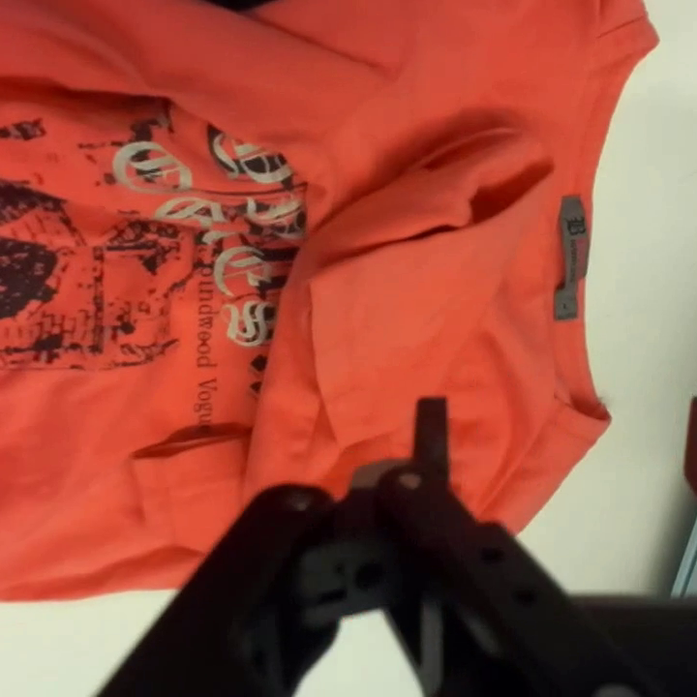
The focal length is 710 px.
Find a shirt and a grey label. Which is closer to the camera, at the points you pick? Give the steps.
Shirt: pixel (186, 216), depth ≈ 26.6 cm
Grey label: pixel (573, 226), depth ≈ 35.6 cm
Comparison: 26.6 < 35.6
Closer to the camera: shirt
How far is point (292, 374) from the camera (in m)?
0.316
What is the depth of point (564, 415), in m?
0.396
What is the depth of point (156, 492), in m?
0.333
